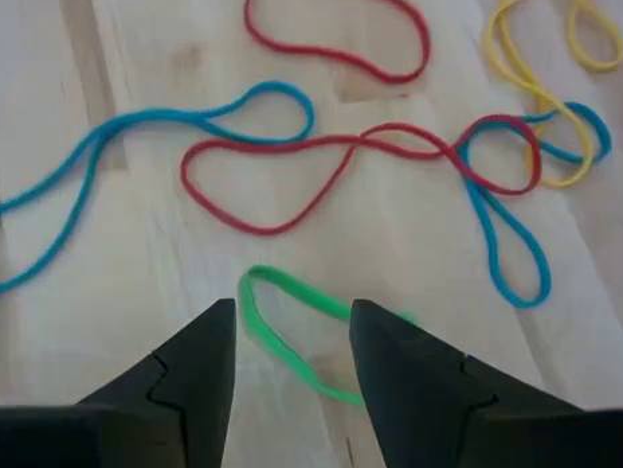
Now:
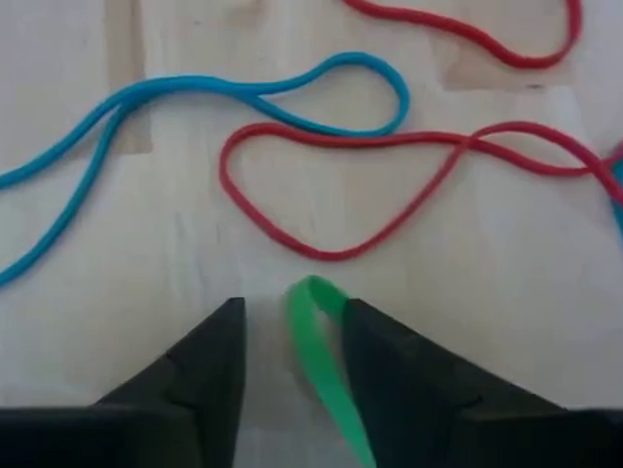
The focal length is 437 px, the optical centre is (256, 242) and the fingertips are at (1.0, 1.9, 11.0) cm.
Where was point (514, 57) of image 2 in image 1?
[387, 75]
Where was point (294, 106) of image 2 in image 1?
[231, 125]
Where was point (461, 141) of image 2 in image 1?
[354, 140]
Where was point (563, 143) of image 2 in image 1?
[424, 135]
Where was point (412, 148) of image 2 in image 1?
[320, 148]
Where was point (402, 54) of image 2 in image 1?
[306, 79]
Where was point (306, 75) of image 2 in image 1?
[237, 102]
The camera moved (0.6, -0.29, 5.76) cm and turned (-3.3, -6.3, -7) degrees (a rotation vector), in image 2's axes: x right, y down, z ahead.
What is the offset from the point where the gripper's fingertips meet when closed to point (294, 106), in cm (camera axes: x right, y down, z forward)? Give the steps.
In image 1: (231, 125)
Lens distortion: small
With the camera's turn undone = (231, 125) rotated by (3.3, 6.3, 7) degrees = (295, 98)
Parallax in y = 98 − 106 = -8 px, too small to triangulate
Depth by eye ≈ 10.1 cm
Right of the camera = (x − centre x) × depth / focal length = (294 − 256) × 10.1 / 437 = 0.9 cm
Down from the camera = (y − centre y) × depth / focal length = (106 − 242) × 10.1 / 437 = -3.1 cm
Offset = (right, down, depth) − fingertips = (0.9, -3.1, 10.1) − (1.0, 1.9, 11.0) = (-0.1, -5.0, -0.9) cm
If I closed now, would that point be between the fingertips? no
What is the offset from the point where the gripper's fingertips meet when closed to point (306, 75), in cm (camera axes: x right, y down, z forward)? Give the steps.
In image 1: (237, 102)
Lens distortion: small
With the camera's turn undone = (237, 102) rotated by (3.3, 6.3, 7) degrees = (304, 75)
Parallax in x = 304 − 306 = -2 px, too small to triangulate
Depth by eye ≈ 10.4 cm
Right of the camera = (x − centre x) × depth / focal length = (306 − 256) × 10.4 / 437 = 1.2 cm
Down from the camera = (y − centre y) × depth / focal length = (75 − 242) × 10.4 / 437 = -4.0 cm
Offset = (right, down, depth) − fingertips = (1.2, -4.0, 10.4) − (1.0, 1.9, 11.0) = (0.2, -5.9, -0.6) cm
If I closed now, would that point be between the fingertips? no
